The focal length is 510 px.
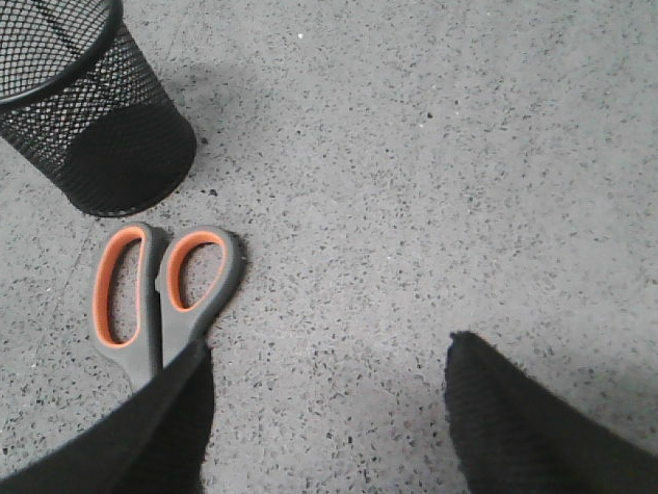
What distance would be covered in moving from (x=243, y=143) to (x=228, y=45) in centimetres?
8.9

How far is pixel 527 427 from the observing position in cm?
7.6

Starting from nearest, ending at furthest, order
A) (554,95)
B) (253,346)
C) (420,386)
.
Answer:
(420,386), (253,346), (554,95)

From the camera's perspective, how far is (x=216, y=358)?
0.789 ft

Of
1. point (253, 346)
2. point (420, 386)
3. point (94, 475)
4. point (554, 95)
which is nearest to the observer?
point (94, 475)

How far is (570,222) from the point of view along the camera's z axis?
0.794ft

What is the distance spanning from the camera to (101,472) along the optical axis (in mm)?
67

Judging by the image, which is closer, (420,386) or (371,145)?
(420,386)

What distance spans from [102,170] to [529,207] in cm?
21.2

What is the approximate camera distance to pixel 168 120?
0.27 meters

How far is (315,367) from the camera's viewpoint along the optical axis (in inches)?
9.07

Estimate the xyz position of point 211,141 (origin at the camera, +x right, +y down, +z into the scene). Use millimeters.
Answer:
(-70, -63, 306)

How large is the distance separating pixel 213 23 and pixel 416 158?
0.19 m

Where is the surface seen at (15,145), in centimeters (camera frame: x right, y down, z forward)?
(-14.6, -4.8, 24.0)

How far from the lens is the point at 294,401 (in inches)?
8.85

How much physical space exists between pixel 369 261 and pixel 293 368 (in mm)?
63

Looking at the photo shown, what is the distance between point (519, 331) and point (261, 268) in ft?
0.41

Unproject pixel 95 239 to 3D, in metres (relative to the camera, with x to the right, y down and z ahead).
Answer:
(-0.129, -0.004, 0.285)

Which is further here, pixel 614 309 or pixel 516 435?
pixel 614 309

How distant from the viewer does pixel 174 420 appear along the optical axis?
3.42 inches

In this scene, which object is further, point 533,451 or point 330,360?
point 330,360

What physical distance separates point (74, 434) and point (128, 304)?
0.06 metres

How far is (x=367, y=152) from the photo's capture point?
0.926 ft
